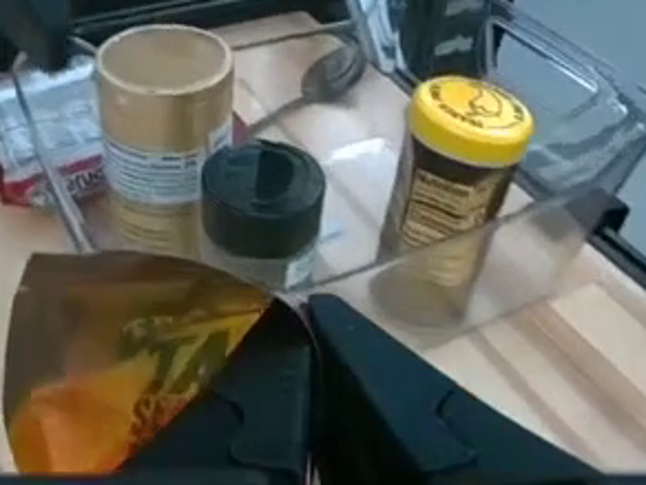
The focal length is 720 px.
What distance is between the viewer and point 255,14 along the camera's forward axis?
0.574 meters

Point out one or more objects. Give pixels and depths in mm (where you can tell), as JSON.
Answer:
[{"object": "packet", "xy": [129, 379]}, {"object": "tan canister", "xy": [167, 131], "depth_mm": 290}, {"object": "black-lidded jar", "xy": [264, 202], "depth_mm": 246}, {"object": "gold-lidded jar", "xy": [454, 198], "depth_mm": 295}]

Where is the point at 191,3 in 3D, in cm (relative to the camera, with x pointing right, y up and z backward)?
(-10.5, 19.0, -55.3)

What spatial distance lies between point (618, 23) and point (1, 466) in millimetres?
2426

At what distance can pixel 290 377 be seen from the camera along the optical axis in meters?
0.078

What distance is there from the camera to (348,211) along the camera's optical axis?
0.414 meters

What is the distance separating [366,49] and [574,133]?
6.75 inches

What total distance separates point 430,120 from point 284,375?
0.728 ft

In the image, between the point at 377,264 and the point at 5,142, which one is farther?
the point at 5,142

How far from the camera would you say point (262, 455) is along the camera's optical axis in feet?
0.202

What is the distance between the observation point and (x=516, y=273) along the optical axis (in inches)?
13.40

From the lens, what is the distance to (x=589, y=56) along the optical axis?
0.356 m

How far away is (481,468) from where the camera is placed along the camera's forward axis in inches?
2.40

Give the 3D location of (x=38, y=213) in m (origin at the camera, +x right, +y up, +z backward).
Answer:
(-0.158, 0.016, -0.383)

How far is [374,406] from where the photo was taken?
0.072 meters

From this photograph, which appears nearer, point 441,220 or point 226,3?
point 441,220

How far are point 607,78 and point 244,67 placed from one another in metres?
0.259

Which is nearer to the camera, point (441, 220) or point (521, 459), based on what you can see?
point (521, 459)
